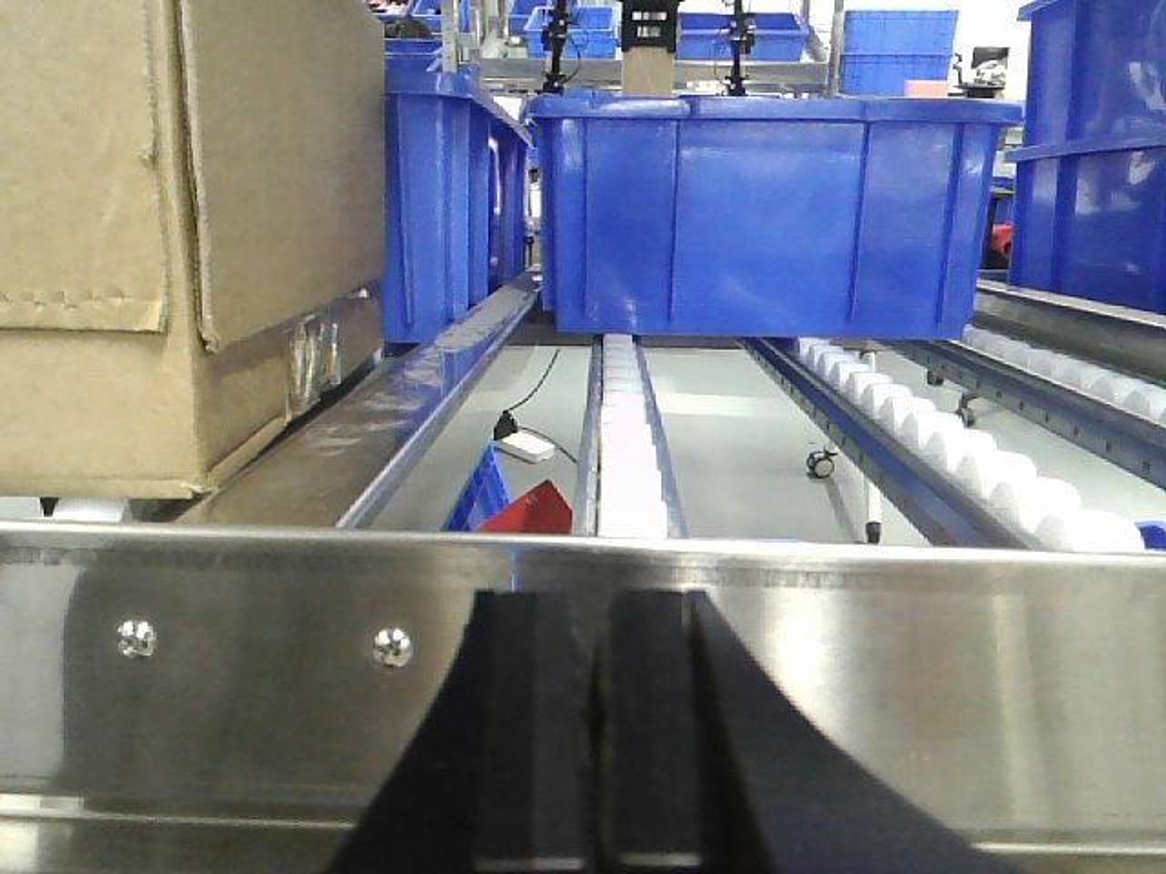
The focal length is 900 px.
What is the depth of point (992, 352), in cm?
72.0
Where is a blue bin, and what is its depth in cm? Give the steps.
Location: (715, 217)
Endpoints: (546, 214), (985, 219)
Size in the image = √((985 - 546)² + (219 - 214)²) = 439 px
Physical size ≈ 33.3 cm
Distance from the camera = focal length × physical size / size in the image = 900 × 33.3 / 439 = 68.3 cm
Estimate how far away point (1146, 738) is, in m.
0.22
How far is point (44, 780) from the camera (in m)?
0.23
